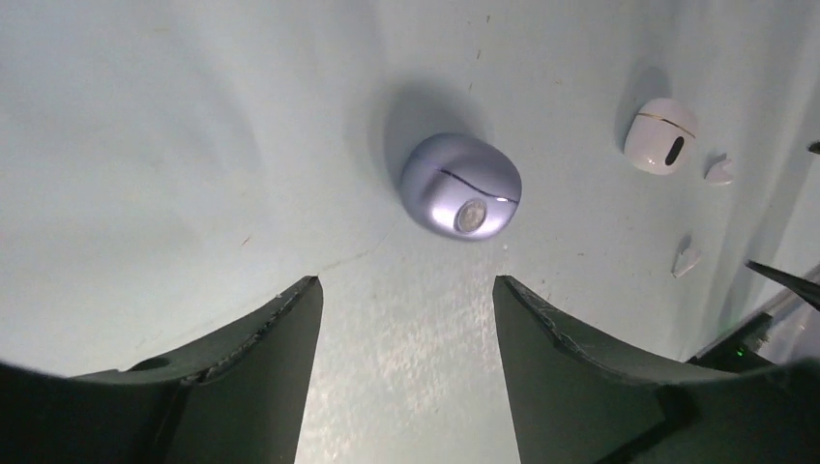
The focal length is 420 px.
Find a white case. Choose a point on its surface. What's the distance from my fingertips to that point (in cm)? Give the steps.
Where the fingertips would meet: at (408, 285), depth ~ 14.9 cm
White case: at (660, 135), depth ~ 25.3 cm
Forward = object depth - fingertip depth = 25.3 - 14.9 = 10.4 cm
Right of the fingertips ~ 15.4 cm
Down from the fingertips ~ -7.8 cm
Distance = sqrt(forward**2 + right**2 + down**2) = sqrt(10.4**2 + 15.4**2 + (-7.8)**2) = 20.2 cm
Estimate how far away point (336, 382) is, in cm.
22.5
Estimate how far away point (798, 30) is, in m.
0.326
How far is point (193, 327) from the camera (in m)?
0.172
